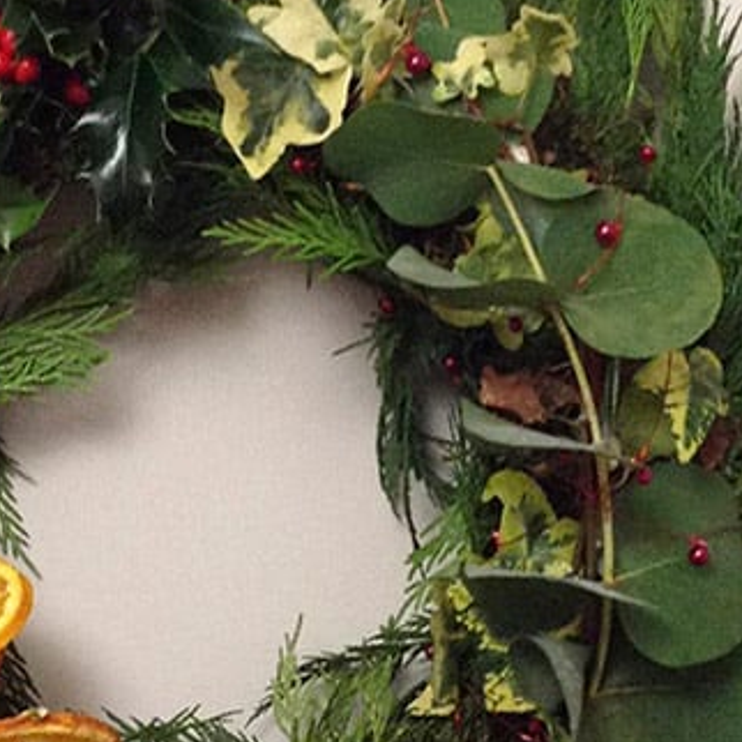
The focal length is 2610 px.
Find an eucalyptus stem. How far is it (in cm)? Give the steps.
Pixel: (591, 432)
Edges: (494, 169), (604, 676)
Apparent span = √((604 − 494)² + (676 − 169)²) = 519 px
Real span ≈ 14.9 cm
Distance from the camera = focal length × real span ÷ apparent span = 2610 × 14.9 ÷ 519 = 74.9 cm
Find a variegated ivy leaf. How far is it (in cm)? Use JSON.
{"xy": [307, 56], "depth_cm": 73.3}
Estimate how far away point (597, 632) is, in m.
0.75
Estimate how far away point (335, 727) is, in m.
0.80
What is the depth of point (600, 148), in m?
0.76
